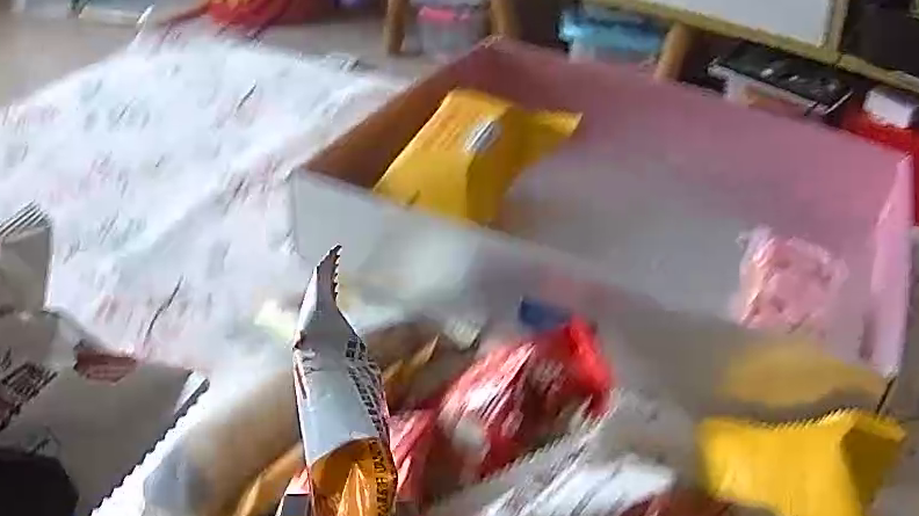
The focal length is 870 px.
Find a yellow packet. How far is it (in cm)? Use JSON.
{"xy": [480, 140], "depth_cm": 37.4}
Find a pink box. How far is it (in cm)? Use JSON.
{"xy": [623, 230], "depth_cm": 40.1}
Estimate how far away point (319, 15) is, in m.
1.50
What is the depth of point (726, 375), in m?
0.28
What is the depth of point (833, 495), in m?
0.21
